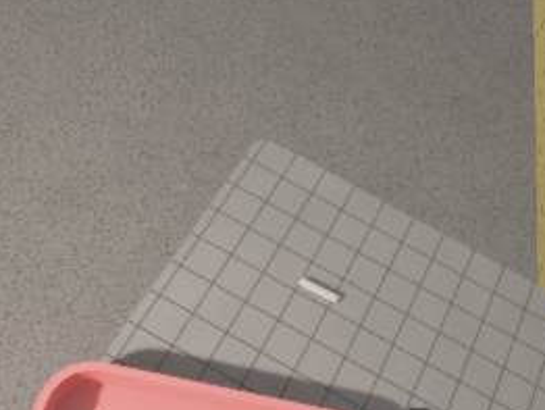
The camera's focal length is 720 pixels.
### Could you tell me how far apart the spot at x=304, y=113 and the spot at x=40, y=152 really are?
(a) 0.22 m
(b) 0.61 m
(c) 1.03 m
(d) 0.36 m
(a)

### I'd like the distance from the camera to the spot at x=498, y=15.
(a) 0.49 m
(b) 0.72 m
(b)

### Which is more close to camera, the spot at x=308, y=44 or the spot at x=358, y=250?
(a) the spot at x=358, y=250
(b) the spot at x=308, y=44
(a)

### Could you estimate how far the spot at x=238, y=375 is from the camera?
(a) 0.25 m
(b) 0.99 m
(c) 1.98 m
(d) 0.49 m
(d)

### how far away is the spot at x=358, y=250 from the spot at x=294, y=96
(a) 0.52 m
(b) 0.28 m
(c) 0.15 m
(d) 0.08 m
(c)

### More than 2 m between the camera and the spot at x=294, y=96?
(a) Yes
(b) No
(b)

